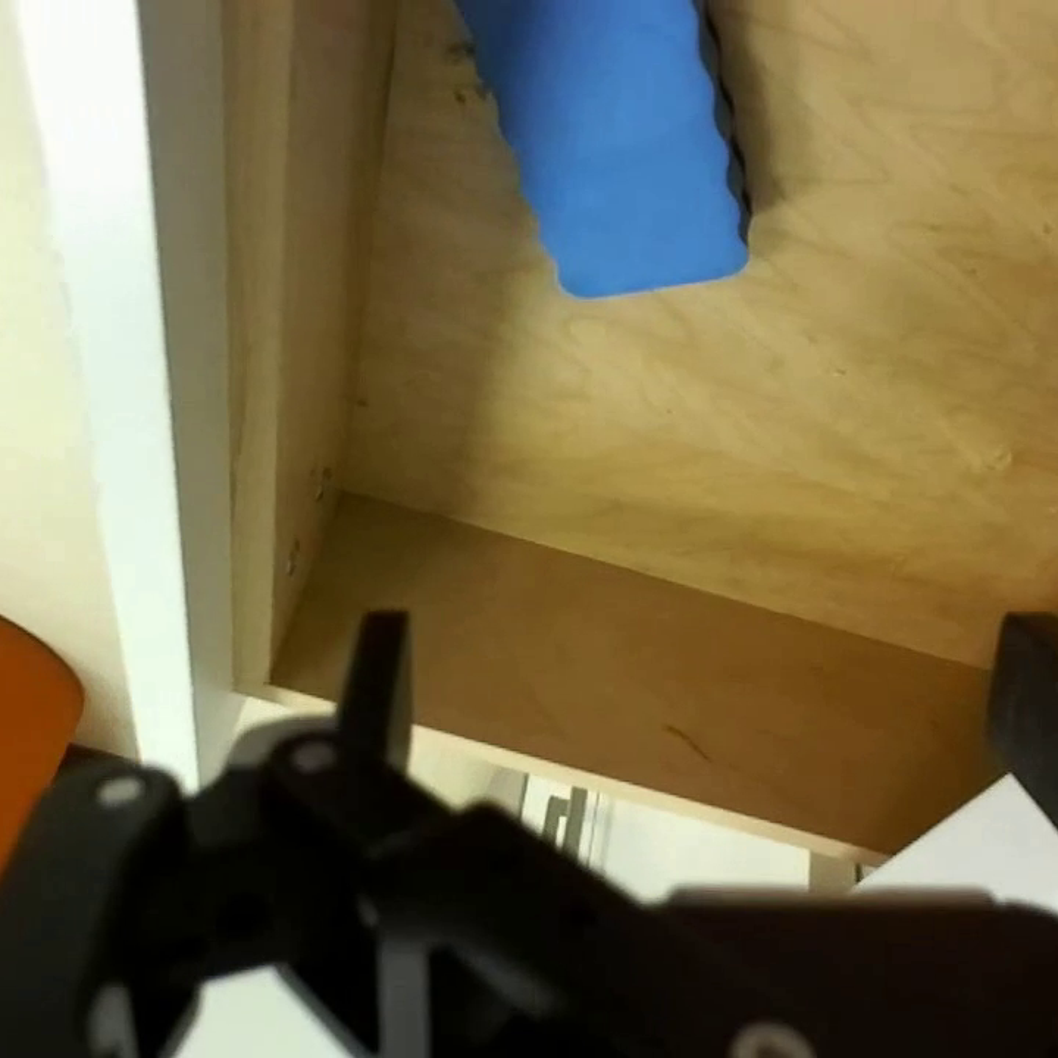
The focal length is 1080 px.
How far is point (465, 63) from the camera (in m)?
0.273
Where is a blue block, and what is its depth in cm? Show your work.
Location: (595, 68)
Edges: (516, 155), (727, 109)
Apparent size = sqrt((727 - 516)^2 + (155 - 109)^2) = 216 px
True size: about 5.2 cm
Distance from the camera = focal length * true size / apparent size = 1080 * 5.2 / 216 = 26.0 cm
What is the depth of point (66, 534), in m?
1.742
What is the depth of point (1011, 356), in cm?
32.4
